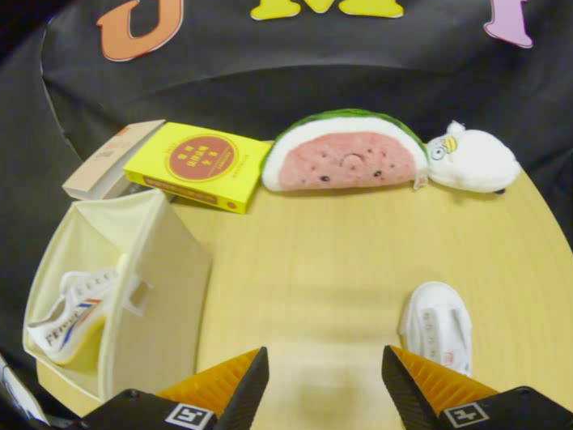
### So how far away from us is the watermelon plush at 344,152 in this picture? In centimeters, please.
Maybe 40.0 centimeters.

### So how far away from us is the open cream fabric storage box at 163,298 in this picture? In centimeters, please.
Maybe 25.6 centimeters.

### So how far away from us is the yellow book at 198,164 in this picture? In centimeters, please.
Maybe 46.9 centimeters.

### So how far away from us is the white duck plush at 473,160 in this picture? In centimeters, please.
Maybe 37.0 centimeters.

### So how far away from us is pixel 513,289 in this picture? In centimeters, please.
Maybe 26.8 centimeters.

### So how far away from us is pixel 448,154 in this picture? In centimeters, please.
Maybe 40.7 centimeters.

